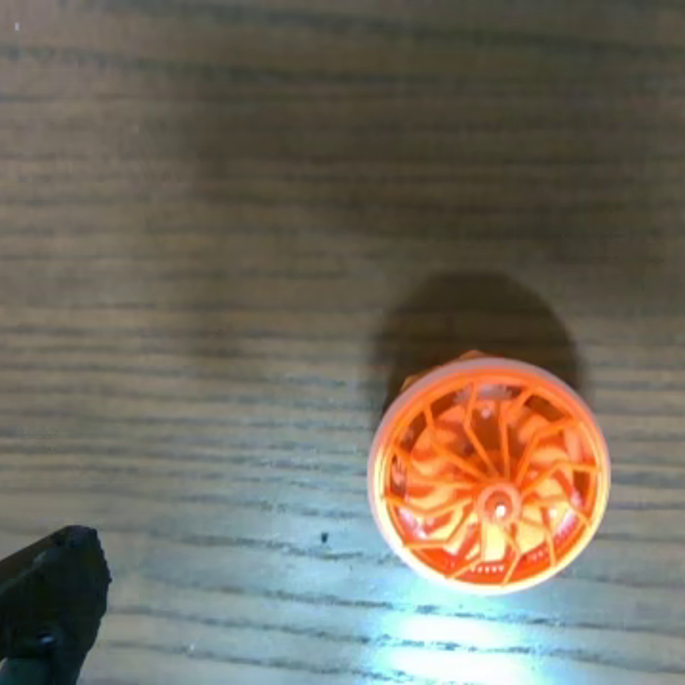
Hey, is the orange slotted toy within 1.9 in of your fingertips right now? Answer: Yes
